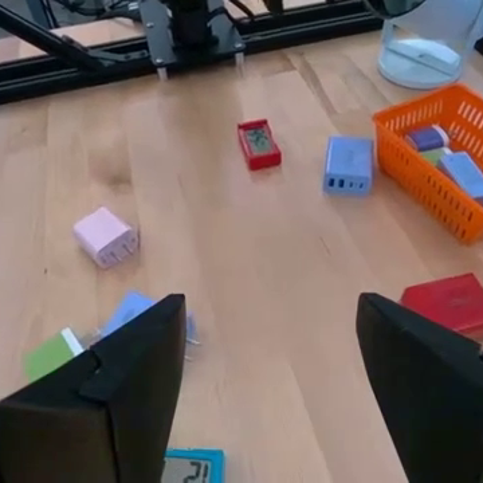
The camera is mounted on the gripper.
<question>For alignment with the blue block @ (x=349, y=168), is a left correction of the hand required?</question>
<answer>No.</answer>
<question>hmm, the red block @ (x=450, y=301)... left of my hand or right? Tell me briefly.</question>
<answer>The red block @ (x=450, y=301) is positioned to the gripper's right.</answer>
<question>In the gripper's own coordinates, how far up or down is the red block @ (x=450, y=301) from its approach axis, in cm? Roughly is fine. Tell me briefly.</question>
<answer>It's 10 centimetres down in the gripper's frame.</answer>
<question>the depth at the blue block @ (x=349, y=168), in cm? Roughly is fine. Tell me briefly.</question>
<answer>The depth of the blue block @ (x=349, y=168) is 42 centimetres.</answer>
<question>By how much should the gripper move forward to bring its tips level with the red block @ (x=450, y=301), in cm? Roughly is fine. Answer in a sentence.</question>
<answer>The red block @ (x=450, y=301) lies ahead of the gripper tips, along the gripper axis, by 19 centimetres.</answer>
